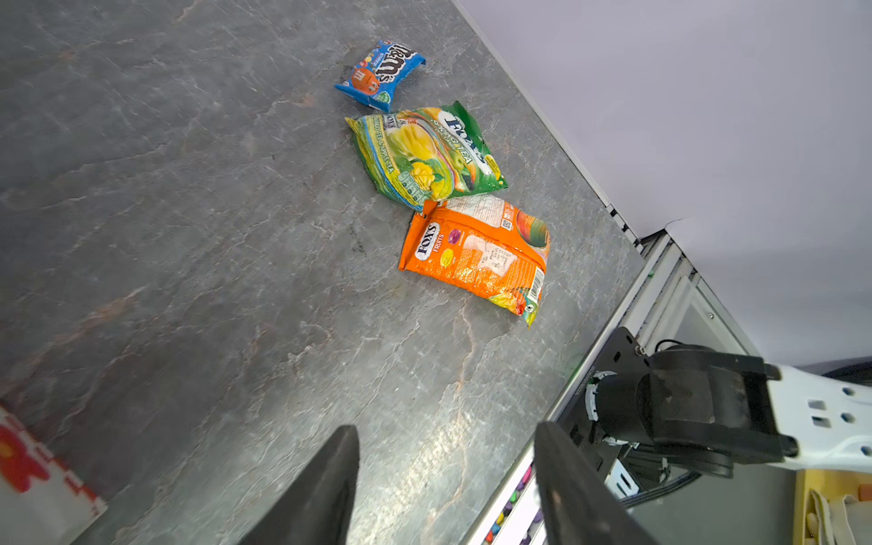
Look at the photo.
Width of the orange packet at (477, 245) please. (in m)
0.152m
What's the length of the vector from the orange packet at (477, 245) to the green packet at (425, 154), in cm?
10.1cm
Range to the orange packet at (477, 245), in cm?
31.3cm
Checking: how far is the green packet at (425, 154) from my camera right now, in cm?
31.0cm
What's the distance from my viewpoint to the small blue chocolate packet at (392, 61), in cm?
35.0cm
